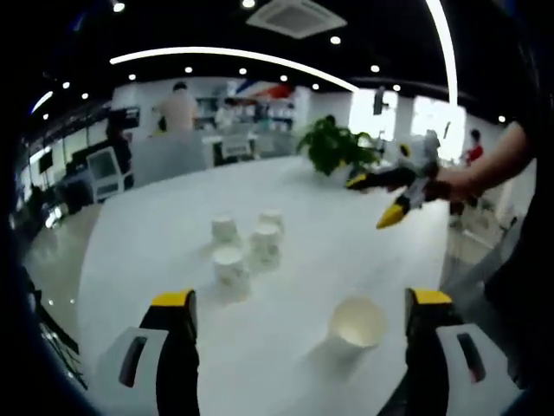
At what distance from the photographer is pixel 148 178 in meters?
0.795

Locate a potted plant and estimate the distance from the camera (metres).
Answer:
(333,149), 0.714 metres

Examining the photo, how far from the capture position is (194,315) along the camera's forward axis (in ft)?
0.266

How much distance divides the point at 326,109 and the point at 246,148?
4335 millimetres

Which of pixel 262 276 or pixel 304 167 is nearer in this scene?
pixel 262 276

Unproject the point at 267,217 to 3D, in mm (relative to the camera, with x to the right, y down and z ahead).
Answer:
(-65, 9, 402)

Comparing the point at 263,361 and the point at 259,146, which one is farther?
the point at 259,146

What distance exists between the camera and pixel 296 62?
10.860 feet

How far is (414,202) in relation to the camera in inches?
9.79

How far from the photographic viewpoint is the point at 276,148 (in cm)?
301.8

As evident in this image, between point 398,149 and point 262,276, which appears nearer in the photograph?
point 398,149

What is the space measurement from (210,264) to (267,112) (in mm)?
3958

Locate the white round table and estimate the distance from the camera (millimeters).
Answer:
(156, 234), 416 millimeters

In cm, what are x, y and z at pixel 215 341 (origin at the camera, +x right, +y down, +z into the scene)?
(-12.5, 19.3, 21.1)

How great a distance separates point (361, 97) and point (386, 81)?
119.6 cm

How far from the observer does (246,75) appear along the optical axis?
4.177 m

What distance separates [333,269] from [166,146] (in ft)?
3.547

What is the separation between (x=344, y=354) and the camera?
169mm

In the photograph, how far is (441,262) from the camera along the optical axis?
1.286ft
